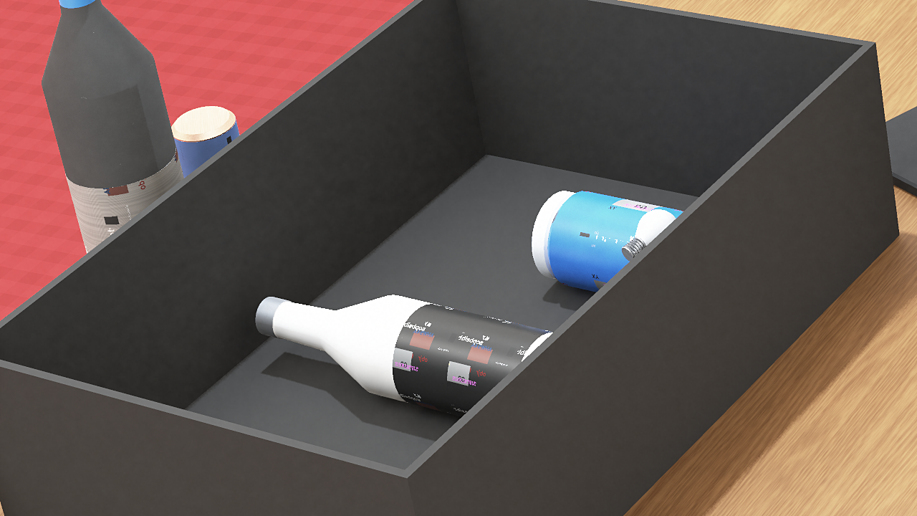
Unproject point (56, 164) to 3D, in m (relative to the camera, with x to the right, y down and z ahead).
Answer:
(-0.585, -0.136, 4.871)

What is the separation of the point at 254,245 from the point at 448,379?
0.781 ft

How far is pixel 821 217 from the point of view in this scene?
8.157 ft

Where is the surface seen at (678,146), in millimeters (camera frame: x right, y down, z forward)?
(176, -89, 2672)

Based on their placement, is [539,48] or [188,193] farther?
[539,48]

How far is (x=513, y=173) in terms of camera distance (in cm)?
277.3

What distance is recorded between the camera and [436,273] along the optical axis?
265.7cm

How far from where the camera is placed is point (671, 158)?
268.3 centimetres

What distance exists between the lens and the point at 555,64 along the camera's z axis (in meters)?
2.71

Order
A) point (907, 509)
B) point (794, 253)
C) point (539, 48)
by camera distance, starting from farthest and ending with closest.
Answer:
1. point (539, 48)
2. point (794, 253)
3. point (907, 509)

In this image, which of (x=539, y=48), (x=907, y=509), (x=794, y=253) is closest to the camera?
(x=907, y=509)

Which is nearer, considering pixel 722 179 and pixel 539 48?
pixel 722 179

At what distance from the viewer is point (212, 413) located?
8.322 feet

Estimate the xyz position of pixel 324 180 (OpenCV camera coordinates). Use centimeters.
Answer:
(-10.6, -6.1, 263.8)

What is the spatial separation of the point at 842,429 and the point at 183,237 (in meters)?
0.52

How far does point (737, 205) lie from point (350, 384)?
0.35m

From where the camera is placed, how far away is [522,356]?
239.4 centimetres

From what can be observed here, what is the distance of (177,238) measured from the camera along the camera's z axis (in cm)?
250.6

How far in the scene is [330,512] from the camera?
2184 millimetres

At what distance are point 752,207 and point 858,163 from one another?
0.491ft

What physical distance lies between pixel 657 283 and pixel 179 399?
42.6cm

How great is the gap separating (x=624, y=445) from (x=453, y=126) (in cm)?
51.9
